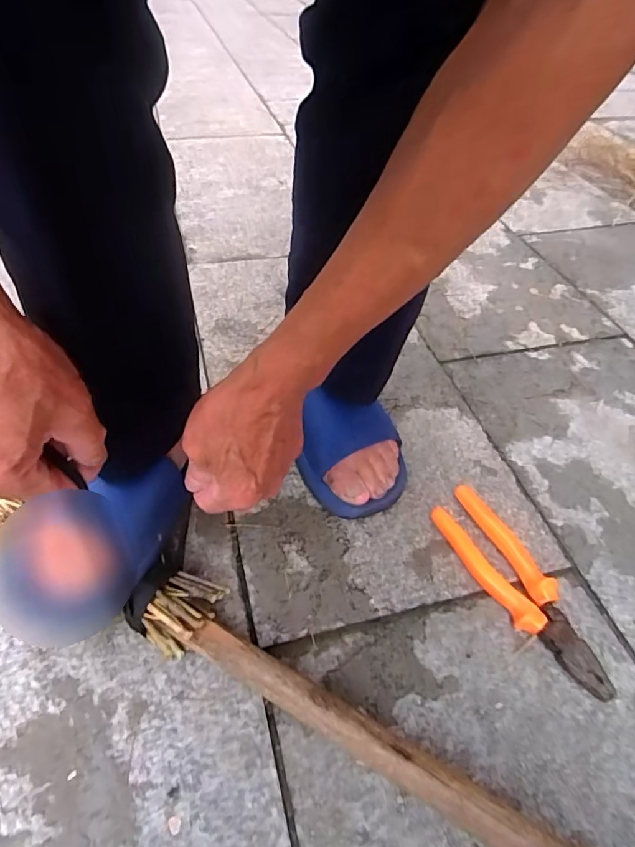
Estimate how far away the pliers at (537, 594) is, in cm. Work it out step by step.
Edges: (440, 506), (604, 701)
Physical span across the view ≈ 22.7 cm
Apparent span = √((604 − 440)² + (701 − 506)²) = 255 px
Focal length ≈ 490 px
Distance = focal length × physical span / apparent span = 490 × 22.7 / 255 = 43.6 cm
